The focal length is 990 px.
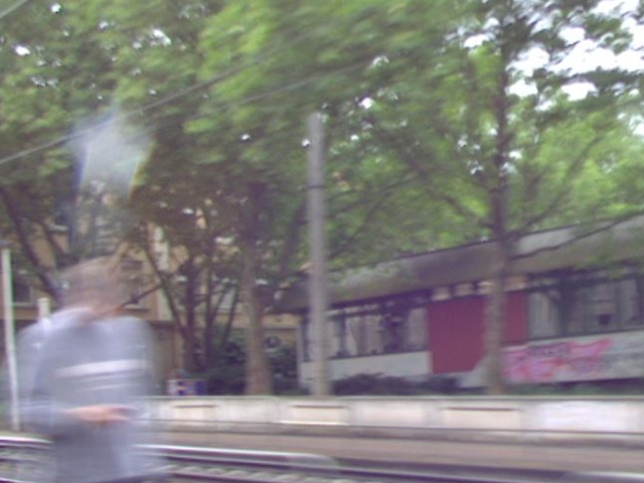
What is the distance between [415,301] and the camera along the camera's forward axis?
37.0 m

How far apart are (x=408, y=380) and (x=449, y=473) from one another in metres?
23.9

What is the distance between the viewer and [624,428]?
46.5ft

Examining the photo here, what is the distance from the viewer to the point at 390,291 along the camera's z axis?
36587mm

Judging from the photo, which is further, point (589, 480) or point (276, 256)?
point (276, 256)

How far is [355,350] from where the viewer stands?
43.2m

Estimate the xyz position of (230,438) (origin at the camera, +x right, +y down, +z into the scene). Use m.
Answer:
(-0.55, 1.18, 6.19)

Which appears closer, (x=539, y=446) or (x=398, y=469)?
(x=398, y=469)

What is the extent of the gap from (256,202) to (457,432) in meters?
15.3

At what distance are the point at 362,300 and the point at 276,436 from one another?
105ft

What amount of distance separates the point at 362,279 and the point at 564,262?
392 inches

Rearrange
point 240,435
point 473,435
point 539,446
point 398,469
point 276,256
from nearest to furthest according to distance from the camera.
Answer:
point 240,435, point 398,469, point 539,446, point 473,435, point 276,256

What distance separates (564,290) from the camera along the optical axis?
31.5 m

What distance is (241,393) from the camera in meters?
39.7

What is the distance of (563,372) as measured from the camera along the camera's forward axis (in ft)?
94.6

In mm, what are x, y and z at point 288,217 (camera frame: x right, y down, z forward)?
(-1116, -839, 37881)

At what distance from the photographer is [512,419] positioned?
1585cm

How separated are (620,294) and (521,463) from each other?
24.8 metres

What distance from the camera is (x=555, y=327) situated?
3302 centimetres

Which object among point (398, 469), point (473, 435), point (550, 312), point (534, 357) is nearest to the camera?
point (398, 469)

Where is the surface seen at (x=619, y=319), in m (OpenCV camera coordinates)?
(11.01, 2.70, 35.49)

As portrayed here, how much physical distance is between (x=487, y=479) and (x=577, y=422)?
322cm
